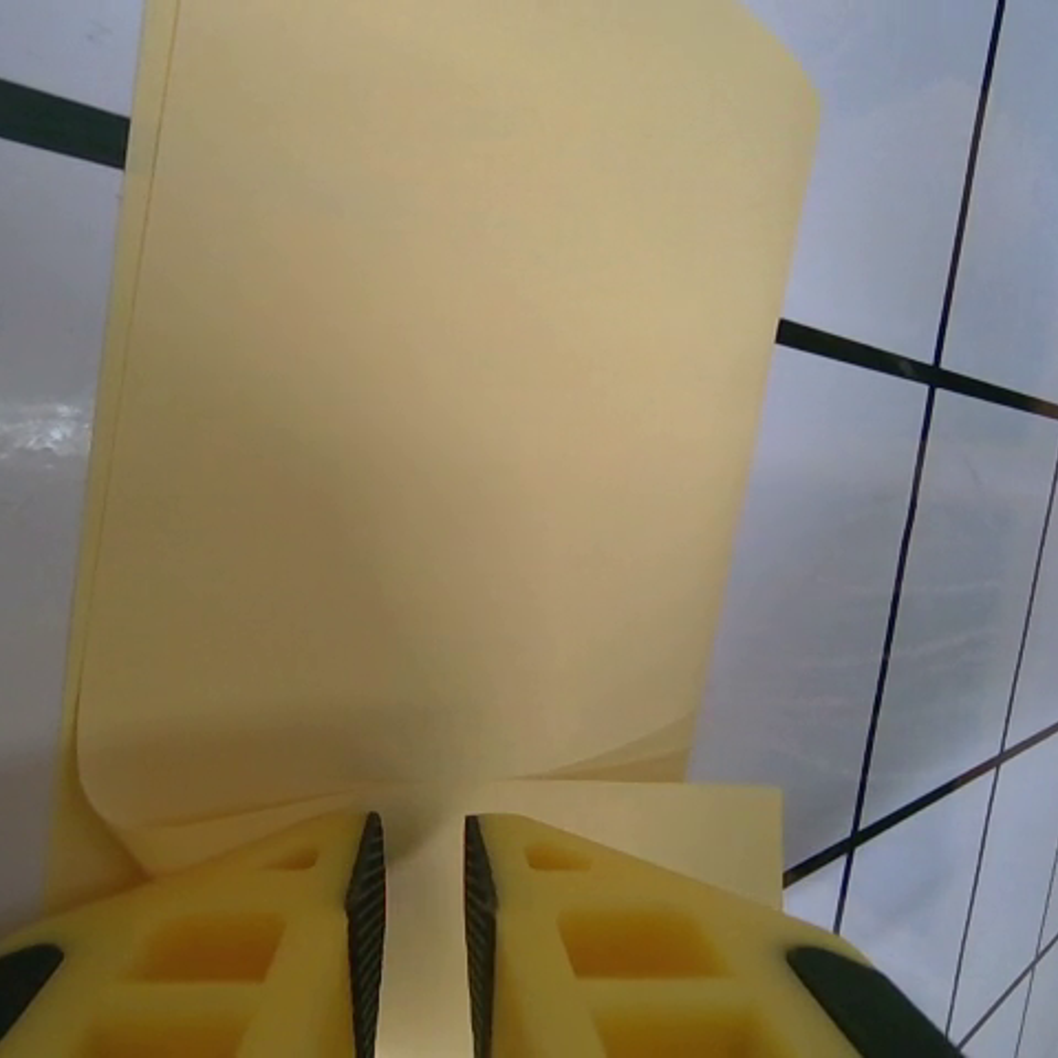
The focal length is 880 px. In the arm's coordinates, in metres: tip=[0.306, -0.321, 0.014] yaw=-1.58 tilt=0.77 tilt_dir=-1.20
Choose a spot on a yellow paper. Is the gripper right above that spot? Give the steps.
Yellow paper: at (455, 252)
Where the gripper would land: (394, 834)
Gap right in the picture ≈ 0.007 m
Gap up in the picture ≈ 0.063 m
Picture right, in the arm's axes = (cos(yaw), sin(yaw)) = (cos(-1.58), sin(-1.58)) = (-0.009, -1.000)
Picture up, in the arm's axes = (-sin(yaw), cos(yaw)) = (1.000, -0.009)
Move = gap right × picture right + gap up × picture up = 0.007 × (-0.009, -1.000) + 0.063 × (1.000, -0.009) = (0.063, -0.008) m
New position = tip + move = (0.306, -0.321) + (0.063, -0.008) = (0.369, -0.329) m
Distance to move = √(0.063² + (-0.008)²) = 0.064 m
Lined up (within 0.02 m)? 0.064 ≥ 0.02, so no
